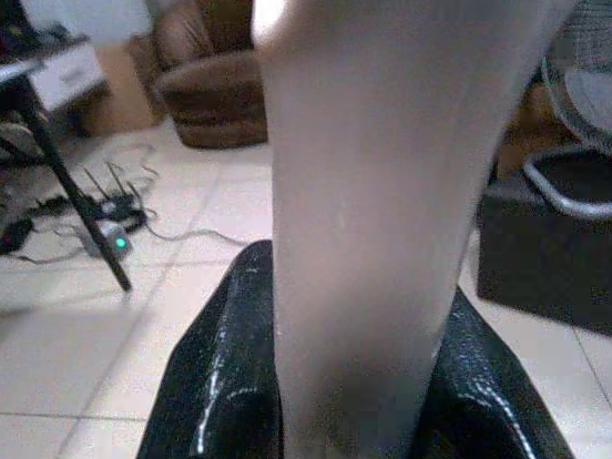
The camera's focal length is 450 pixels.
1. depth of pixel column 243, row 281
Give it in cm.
approximately 7 cm
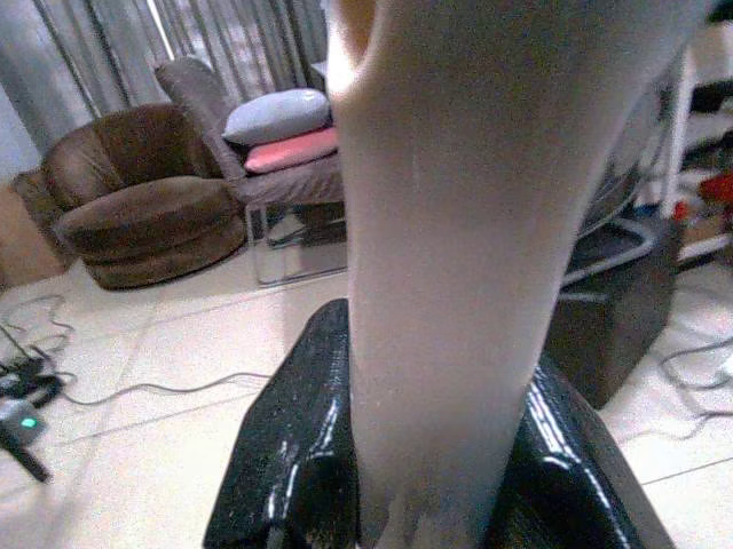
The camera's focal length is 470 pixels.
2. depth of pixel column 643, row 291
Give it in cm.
approximately 91 cm
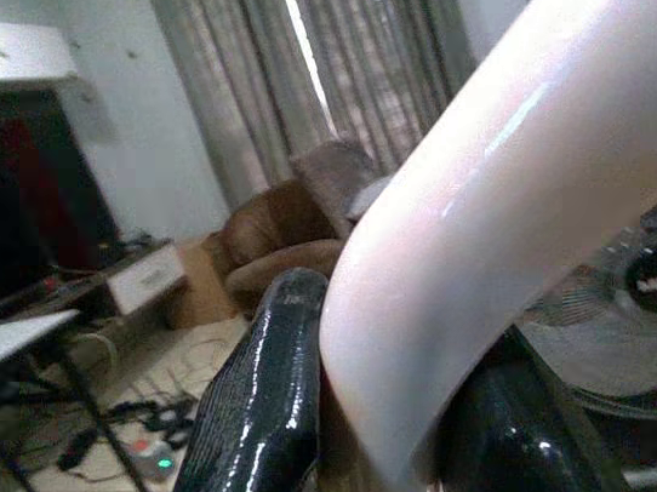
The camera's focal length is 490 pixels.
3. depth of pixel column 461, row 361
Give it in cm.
approximately 6 cm
